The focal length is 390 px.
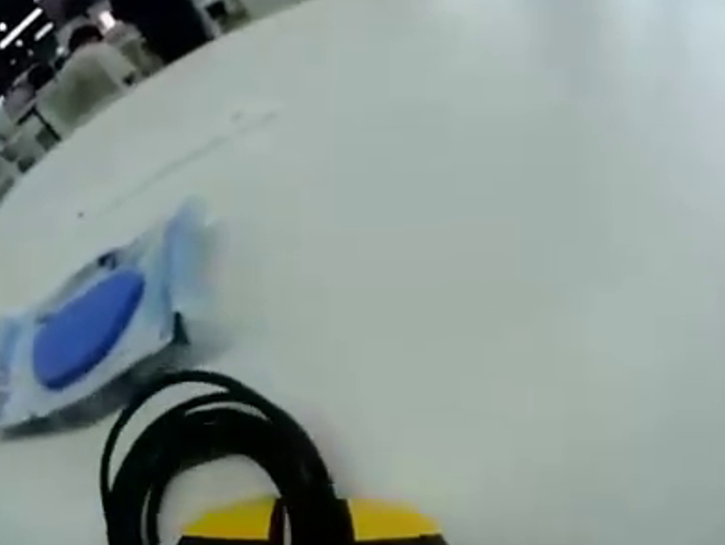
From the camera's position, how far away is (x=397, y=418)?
0.129 metres

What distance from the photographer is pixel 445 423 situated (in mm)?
124

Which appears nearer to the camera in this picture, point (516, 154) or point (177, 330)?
point (177, 330)

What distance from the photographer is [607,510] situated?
89 millimetres

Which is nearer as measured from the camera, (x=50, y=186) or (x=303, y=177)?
(x=303, y=177)

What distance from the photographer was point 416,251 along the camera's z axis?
175 millimetres

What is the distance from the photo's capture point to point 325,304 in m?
0.169

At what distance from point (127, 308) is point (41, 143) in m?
3.567

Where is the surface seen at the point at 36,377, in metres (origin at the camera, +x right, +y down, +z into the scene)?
(-0.218, 0.064, 0.190)

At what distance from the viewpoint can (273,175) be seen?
0.250 meters

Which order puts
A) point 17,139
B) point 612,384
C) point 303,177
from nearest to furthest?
1. point 612,384
2. point 303,177
3. point 17,139

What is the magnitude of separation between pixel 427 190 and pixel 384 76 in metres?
0.165

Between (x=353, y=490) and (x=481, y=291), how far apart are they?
8.9 cm

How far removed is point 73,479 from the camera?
0.141m

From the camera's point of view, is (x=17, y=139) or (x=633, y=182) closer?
(x=633, y=182)

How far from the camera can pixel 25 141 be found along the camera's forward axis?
222.9 cm

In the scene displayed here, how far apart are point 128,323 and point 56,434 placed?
0.085 m

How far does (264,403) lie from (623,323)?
0.459 feet

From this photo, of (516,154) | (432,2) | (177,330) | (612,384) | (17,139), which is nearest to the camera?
(612,384)

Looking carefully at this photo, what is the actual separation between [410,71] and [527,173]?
0.552 ft

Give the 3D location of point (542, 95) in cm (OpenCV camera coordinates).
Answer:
(12.8, -12.6, 23.5)

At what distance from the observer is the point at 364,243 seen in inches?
7.34

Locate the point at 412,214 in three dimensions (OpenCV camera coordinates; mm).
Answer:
(25, -29, 190)
